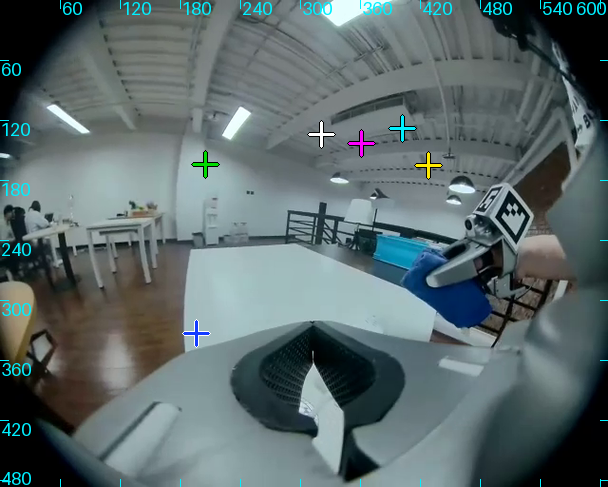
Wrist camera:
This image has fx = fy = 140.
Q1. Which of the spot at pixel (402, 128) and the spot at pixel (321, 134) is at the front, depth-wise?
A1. That's the spot at pixel (402, 128).

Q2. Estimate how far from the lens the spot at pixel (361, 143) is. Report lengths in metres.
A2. The spot at pixel (361, 143) sits about 3.00 meters away.

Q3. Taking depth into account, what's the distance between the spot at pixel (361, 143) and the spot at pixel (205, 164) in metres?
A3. They're about 3.74 meters apart.

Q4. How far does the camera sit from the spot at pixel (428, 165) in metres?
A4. Its depth is about 2.98 meters.

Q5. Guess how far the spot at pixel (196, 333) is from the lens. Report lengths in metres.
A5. Roughly 0.18 meters.

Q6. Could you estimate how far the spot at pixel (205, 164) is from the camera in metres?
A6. 2.57 meters, roughly.

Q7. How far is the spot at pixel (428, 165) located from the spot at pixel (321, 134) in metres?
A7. About 3.11 meters.

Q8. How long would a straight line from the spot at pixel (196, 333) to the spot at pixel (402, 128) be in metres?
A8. Looks like 3.08 meters.

